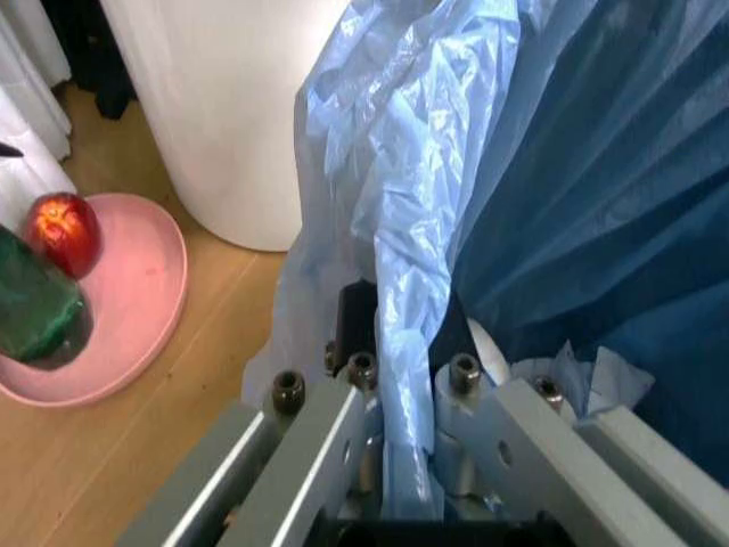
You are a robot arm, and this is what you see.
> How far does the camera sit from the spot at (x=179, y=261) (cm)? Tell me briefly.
In this image, the depth of the spot at (x=179, y=261) is roughly 43.6 cm.
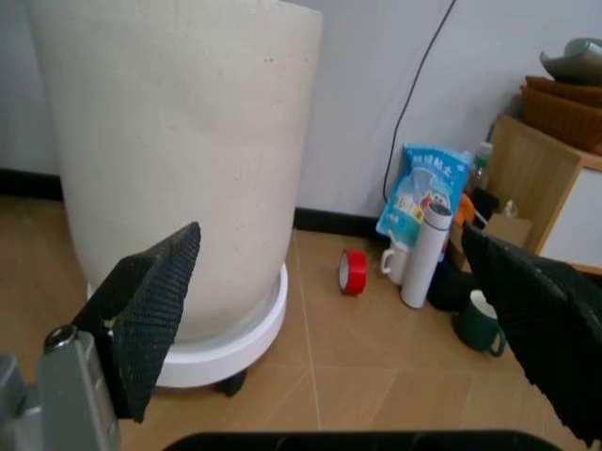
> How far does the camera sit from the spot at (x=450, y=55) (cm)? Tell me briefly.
In this image, the depth of the spot at (x=450, y=55) is roughly 88.1 cm.
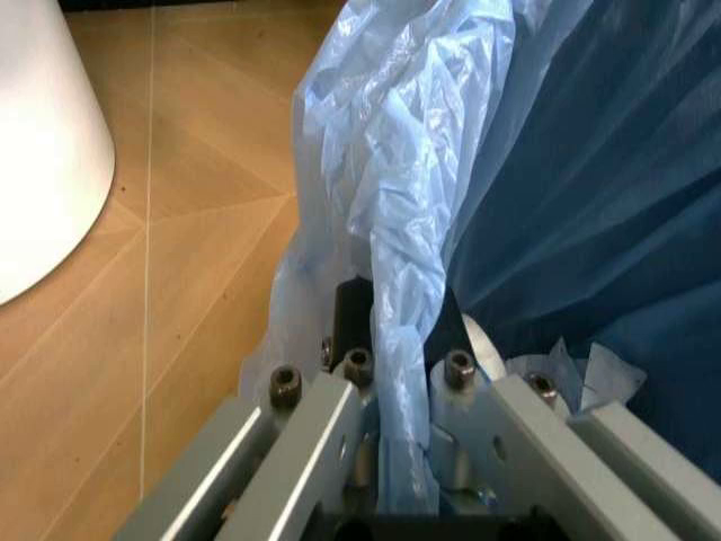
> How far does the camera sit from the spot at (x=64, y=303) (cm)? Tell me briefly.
In this image, the depth of the spot at (x=64, y=303) is roughly 44.5 cm.
